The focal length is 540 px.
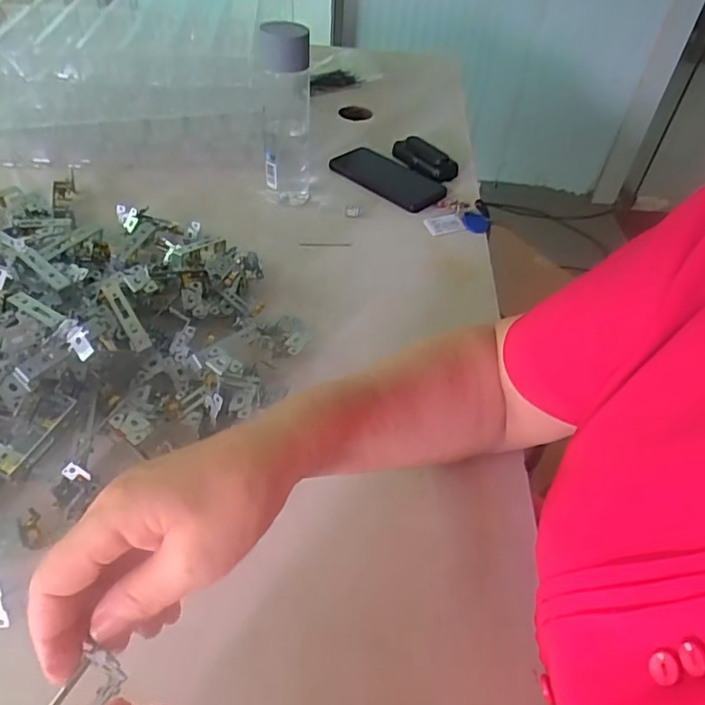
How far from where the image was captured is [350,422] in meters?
0.32

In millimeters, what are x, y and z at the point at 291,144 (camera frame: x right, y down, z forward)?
(-80, -272, 709)

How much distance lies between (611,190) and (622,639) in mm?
2499

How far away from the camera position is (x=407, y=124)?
40.04 inches

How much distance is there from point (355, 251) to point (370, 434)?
380 millimetres

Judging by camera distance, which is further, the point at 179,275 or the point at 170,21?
the point at 170,21

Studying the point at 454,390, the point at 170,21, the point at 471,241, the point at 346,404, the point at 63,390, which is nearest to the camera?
the point at 346,404

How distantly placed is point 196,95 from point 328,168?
20.9 centimetres

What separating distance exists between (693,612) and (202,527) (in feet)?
0.69

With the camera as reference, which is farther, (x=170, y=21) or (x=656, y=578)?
(x=170, y=21)

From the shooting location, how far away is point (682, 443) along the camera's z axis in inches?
9.63

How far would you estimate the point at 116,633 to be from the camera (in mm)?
260

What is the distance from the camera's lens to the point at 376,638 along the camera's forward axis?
34.8 centimetres

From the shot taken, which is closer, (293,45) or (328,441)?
(328,441)

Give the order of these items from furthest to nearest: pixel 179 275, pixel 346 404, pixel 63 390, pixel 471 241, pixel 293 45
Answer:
pixel 471 241 > pixel 293 45 > pixel 179 275 > pixel 63 390 > pixel 346 404

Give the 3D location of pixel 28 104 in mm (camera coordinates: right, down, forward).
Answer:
(-410, -314, 687)

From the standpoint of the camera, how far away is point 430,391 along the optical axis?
1.195 feet

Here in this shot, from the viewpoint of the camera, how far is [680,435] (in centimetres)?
24.7

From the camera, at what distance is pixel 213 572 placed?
0.25 metres

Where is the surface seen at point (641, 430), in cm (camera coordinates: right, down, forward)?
(14.1, 3.8, 26.5)

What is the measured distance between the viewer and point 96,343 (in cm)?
43.2

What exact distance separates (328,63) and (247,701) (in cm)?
116.2

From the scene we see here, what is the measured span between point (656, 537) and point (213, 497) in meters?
0.20
